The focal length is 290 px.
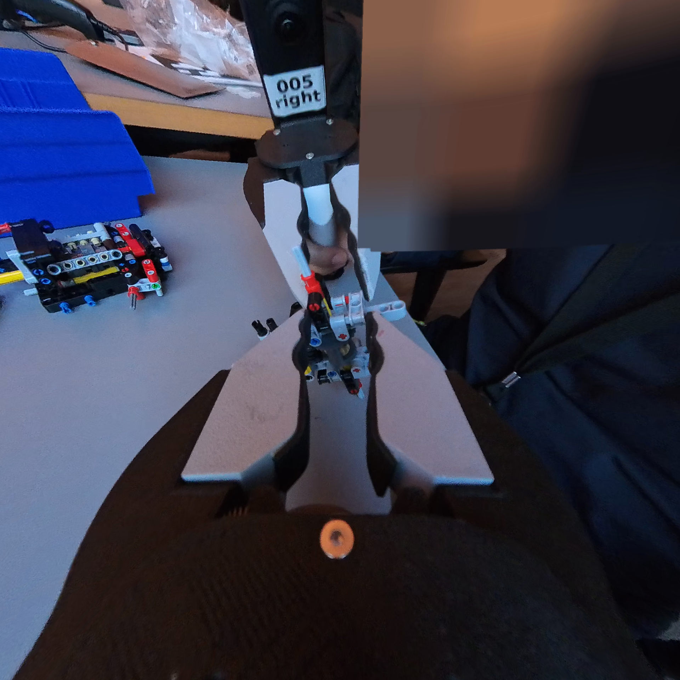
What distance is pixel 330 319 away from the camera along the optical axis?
0.485 feet

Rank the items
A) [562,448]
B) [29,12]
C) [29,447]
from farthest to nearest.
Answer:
[29,12]
[562,448]
[29,447]

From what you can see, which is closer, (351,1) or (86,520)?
(86,520)

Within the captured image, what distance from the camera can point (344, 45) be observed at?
84.5cm

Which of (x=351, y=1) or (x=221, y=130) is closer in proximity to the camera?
(x=221, y=130)

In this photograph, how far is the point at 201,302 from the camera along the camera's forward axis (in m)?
0.261

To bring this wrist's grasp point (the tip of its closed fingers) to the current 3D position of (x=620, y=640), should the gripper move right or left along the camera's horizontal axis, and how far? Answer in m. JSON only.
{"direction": "right", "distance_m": 0.042}

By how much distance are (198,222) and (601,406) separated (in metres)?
0.429

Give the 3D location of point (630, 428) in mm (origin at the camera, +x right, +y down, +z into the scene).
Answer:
(196, 60, 193)

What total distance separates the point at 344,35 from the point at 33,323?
3.648ft

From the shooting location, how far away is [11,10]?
1.555 feet

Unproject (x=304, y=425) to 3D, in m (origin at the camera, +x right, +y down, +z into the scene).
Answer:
(-0.009, 0.022, 0.075)

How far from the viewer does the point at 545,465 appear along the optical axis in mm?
236

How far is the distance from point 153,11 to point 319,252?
0.633 m

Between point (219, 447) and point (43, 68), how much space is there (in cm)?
53.8

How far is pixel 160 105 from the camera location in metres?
0.398

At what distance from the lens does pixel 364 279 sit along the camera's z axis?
158 millimetres

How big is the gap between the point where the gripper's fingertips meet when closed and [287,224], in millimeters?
67

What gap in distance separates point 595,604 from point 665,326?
0.217 meters

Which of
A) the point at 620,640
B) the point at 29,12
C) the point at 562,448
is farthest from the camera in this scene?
the point at 29,12

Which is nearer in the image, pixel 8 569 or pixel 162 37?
pixel 8 569

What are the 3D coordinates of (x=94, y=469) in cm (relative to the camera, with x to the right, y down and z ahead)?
(-14.0, 7.4, 16.3)

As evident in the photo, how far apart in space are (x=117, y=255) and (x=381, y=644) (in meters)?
0.292

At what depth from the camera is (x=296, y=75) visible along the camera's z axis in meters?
0.185

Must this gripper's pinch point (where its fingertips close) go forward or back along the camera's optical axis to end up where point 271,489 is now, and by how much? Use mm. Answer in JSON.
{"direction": "back", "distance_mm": 92}

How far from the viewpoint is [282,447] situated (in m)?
0.069

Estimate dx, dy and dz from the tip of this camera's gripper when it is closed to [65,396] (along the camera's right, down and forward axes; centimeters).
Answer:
(-17.9, 5.2, 3.4)
